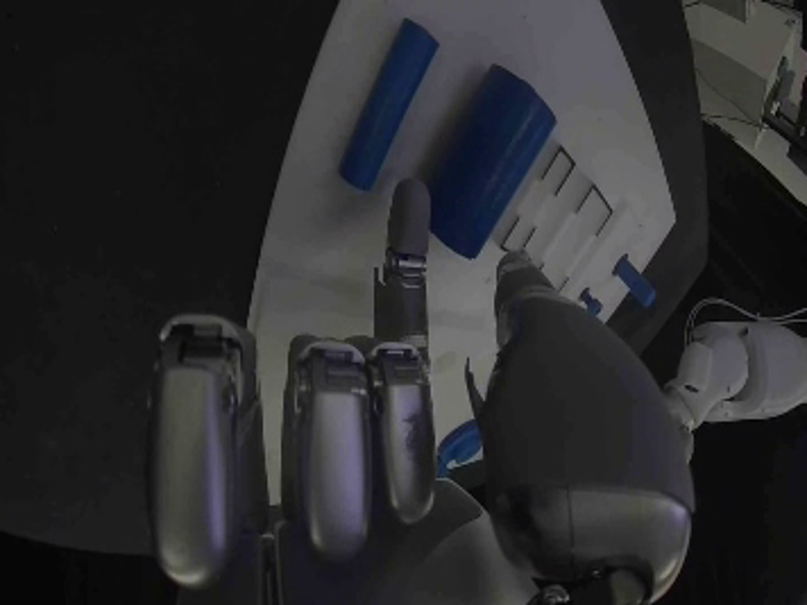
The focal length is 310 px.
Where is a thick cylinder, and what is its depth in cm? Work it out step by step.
Position in the image: (488, 157)
Edge pixels: (450, 142), (519, 184)
Apparent span = √((519 - 450)² + (184 - 142)²) = 81 px
Real span ≈ 3.1 cm
Distance from the camera = focal length × real span / apparent span = 310 × 3.1 / 81 = 11.9 cm
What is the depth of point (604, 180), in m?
0.19
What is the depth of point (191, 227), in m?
0.10
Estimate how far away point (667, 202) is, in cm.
26.6
